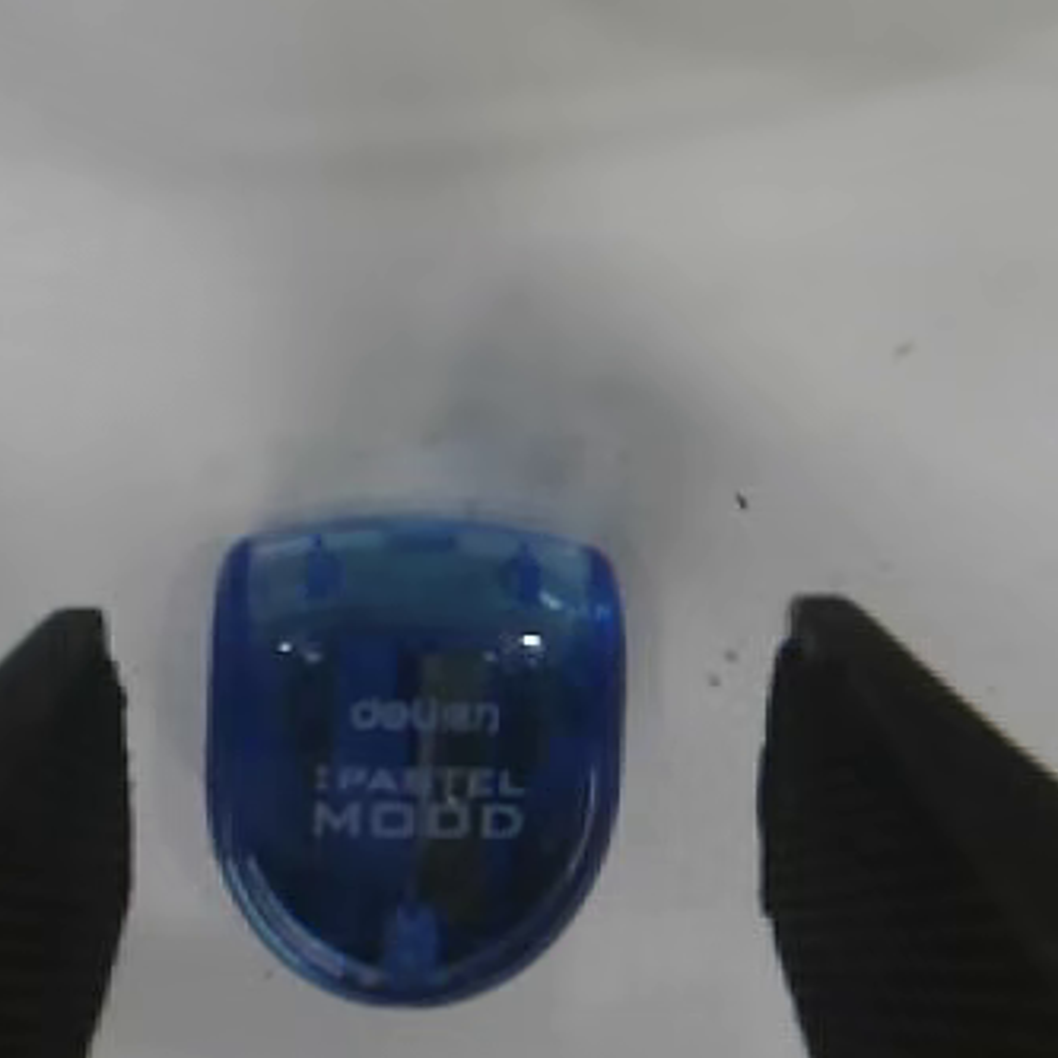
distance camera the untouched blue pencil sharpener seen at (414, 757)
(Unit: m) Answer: The camera is 0.134 meters from the untouched blue pencil sharpener seen at (414, 757).
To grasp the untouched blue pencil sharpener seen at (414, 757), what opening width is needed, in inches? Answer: Just about 1.4 inches.
